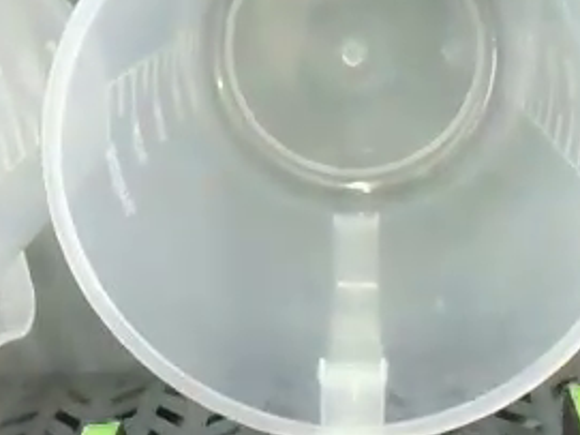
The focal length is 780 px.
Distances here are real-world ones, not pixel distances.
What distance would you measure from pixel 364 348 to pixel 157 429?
104mm

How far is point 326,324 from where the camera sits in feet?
0.550

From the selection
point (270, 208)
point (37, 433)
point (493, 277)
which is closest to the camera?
point (493, 277)

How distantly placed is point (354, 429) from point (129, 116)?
72 millimetres

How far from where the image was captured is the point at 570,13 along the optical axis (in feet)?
0.396

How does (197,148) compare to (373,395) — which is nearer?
(373,395)

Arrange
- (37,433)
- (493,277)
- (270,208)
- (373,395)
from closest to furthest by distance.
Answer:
1. (373,395)
2. (493,277)
3. (270,208)
4. (37,433)

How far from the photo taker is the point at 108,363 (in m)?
0.261

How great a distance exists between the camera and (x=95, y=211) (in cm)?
12.6

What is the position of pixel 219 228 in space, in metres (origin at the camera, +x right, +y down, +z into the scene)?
(-0.017, 0.003, 0.182)

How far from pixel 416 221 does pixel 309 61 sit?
0.180 ft

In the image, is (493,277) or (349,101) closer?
(493,277)

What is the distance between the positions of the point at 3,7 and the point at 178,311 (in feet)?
0.294

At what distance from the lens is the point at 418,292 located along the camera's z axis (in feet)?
0.572

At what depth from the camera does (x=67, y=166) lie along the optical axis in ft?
0.382

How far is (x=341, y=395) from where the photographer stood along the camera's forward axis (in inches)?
5.43

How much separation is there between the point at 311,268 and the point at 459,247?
0.037 metres

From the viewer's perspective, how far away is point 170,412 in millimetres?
243

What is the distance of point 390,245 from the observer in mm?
206

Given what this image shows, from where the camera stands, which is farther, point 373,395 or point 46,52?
point 46,52

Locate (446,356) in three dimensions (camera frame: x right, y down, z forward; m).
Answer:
(0.030, 0.026, 0.144)

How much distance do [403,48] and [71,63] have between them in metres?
0.126

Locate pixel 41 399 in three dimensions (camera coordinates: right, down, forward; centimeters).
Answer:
(-8.6, 6.3, 25.5)
